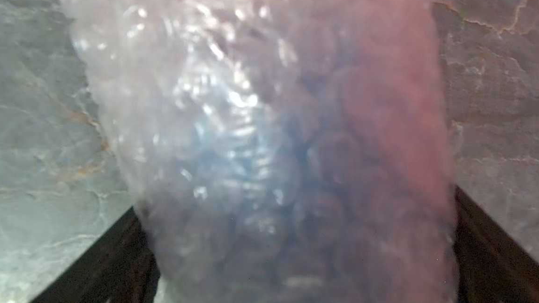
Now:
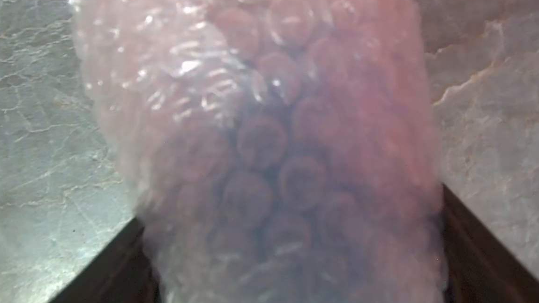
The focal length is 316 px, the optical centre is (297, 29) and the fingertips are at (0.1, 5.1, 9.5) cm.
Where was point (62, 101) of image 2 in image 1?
[24, 80]
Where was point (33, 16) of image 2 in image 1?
out of view
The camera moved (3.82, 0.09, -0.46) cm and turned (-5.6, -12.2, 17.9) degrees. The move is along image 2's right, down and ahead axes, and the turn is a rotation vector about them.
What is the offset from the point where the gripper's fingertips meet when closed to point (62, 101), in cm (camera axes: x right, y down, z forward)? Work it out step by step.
Match in image 1: (24, 80)
Lens distortion: small
With the camera's turn undone = (24, 80) rotated by (5.6, 12.2, -17.9) degrees = (147, 104)
Disparity in x = 147 − 62 = 85 px
Pixels from centre = 147 − 297 = -150 px
Depth = (focal length × move right − pixels from centre × move ahead) / disparity = (316 × 3.82 − (-150) × (-0.46)) / 85 = (1207.12 − 69) / 85 = 1138.12 / 85 = 13.4 cm
Right of the camera ≈ -10.0 cm
Down from the camera ≈ 2.9 cm
From the fingertips = (right, down, depth) − fingertips = (-10.0, 2.9, 13.4) − (0.1, 5.1, 9.5) = (-10.1, -2.2, 3.9) cm
Between the fingers? no
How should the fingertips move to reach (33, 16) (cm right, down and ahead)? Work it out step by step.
Match in image 1: out of view, so can't triangulate
Depth ≈ 13.3 cm
Right of the camera = (x − centre x) × depth / focal length = (33 − 297) × 13.3 / 316 = -11.1 cm
Down from the camera = (y − centre y) × depth / focal length = (16 − 29) × 13.3 / 316 = -0.5 cm
From the fingertips = (right, down, depth) − fingertips = (-11.1, -0.5, 13.3) − (0.1, 5.1, 9.5) = (-11.2, -5.6, 3.8) cm
Between the fingers? no
